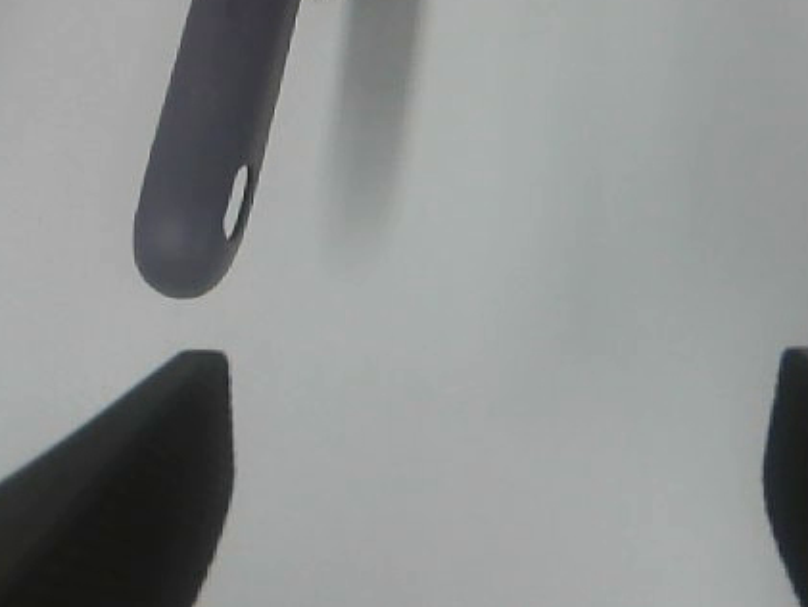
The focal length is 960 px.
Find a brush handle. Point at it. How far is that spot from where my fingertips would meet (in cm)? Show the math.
Where the fingertips would meet: at (500, 417), depth ≈ 12.0 cm
Brush handle: at (250, 48), depth ≈ 27.4 cm
Ahead = object depth − fingertip depth = 27.4 − 12.0 = 15.4 cm
Right of the fingertips ≈ -7.1 cm
Down from the fingertips ≈ -6.5 cm
Total distance = √(ahead² + right² + down²) = √(15.4² + (-7.1)² + (-6.5)²) = 18.2 cm
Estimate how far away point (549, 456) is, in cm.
39.6
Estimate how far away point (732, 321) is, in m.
0.405
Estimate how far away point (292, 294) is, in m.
0.397
